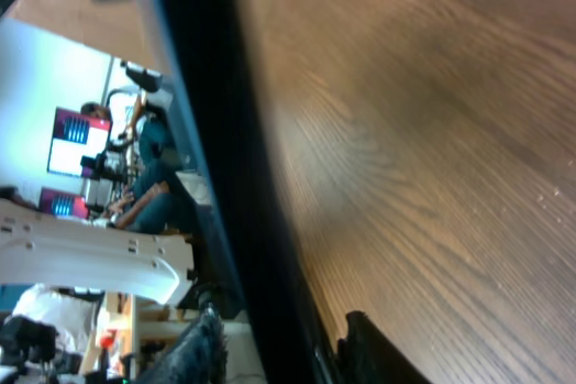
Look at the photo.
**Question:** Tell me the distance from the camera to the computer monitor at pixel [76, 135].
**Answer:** 2401 mm

